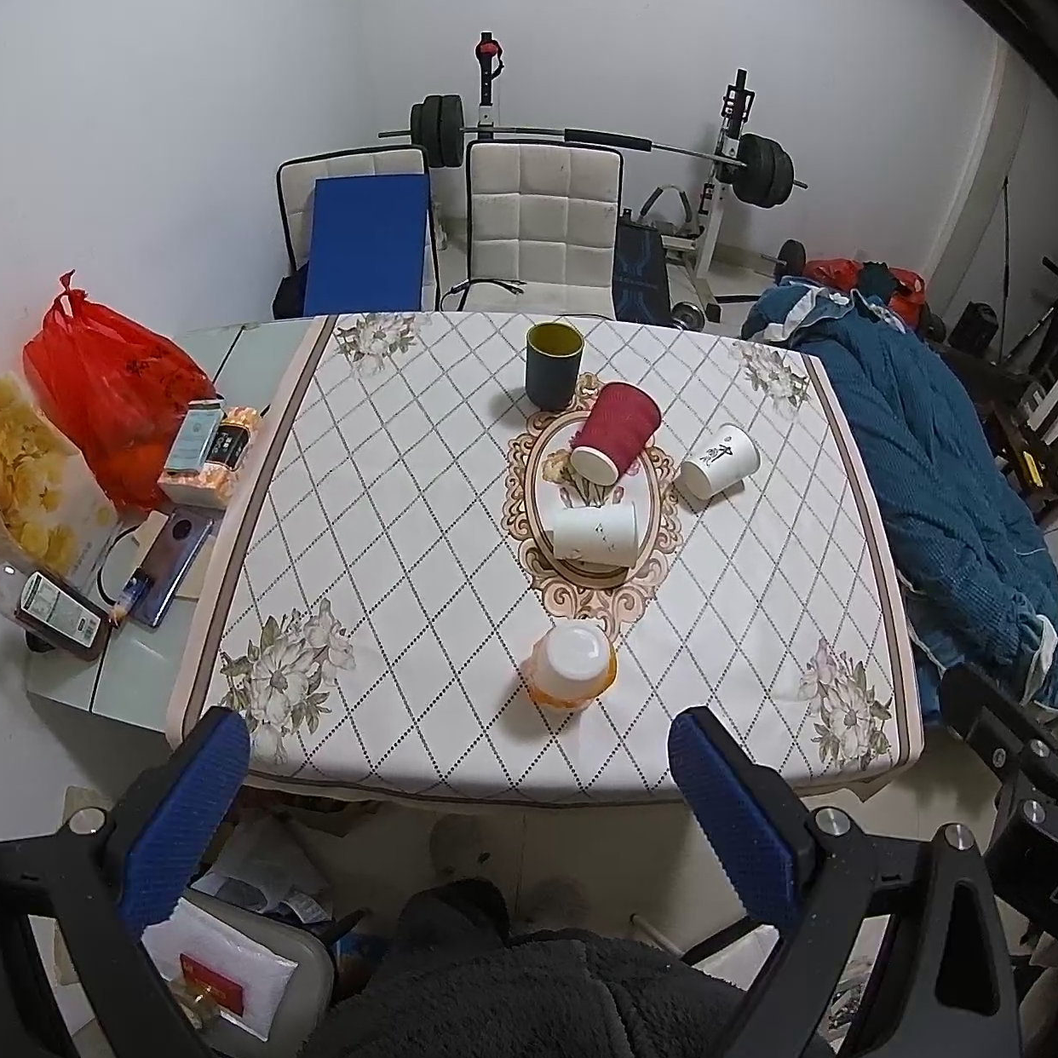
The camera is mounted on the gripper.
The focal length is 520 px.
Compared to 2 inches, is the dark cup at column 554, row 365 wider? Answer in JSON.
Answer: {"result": true}
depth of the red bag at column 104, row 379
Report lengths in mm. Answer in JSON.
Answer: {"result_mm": 527}
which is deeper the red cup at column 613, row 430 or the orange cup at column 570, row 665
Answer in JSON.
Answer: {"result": "red cup"}
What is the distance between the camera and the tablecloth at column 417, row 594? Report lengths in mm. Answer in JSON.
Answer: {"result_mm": 555}
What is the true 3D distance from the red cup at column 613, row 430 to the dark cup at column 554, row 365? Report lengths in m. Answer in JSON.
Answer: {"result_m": 0.108}
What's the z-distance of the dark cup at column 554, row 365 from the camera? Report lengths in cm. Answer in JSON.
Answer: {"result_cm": 58.9}
